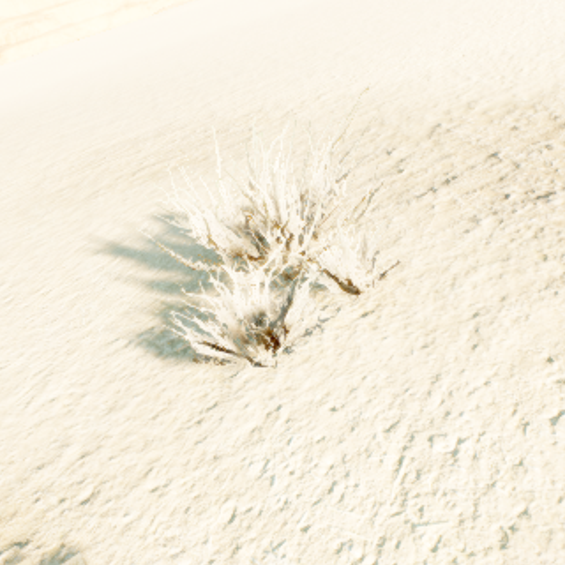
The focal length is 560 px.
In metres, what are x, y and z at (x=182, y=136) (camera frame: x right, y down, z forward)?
(-1.87, -2.65, 11.21)

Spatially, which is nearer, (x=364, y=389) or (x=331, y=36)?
(x=364, y=389)

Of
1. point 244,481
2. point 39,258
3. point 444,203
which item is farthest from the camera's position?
point 39,258

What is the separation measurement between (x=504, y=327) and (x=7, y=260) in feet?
20.7

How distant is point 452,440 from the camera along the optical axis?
2.81 metres

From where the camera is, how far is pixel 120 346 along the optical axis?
461 centimetres

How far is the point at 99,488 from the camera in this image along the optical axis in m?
3.17

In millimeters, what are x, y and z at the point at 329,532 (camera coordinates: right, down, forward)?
(220, 1174, 2499)

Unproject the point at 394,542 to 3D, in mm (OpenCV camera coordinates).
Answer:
(500, 1161, 2363)

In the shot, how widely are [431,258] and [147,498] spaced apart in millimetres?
2835

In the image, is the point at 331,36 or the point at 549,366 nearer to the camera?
the point at 549,366

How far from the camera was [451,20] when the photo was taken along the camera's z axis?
14640 millimetres

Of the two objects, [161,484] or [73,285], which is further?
[73,285]

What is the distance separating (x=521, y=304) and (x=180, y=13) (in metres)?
76.8

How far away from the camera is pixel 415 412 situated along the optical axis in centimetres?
306

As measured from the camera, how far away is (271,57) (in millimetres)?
17615

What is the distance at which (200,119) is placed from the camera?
40.2 ft

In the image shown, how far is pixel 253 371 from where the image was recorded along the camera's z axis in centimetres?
382

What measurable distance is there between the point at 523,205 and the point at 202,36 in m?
30.8

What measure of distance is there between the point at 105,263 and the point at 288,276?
8.36 feet

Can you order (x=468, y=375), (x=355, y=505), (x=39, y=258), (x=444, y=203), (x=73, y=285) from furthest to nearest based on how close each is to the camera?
(x=39, y=258) → (x=73, y=285) → (x=444, y=203) → (x=468, y=375) → (x=355, y=505)

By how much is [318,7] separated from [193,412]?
91.3 feet

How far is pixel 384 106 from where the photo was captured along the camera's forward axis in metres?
9.13
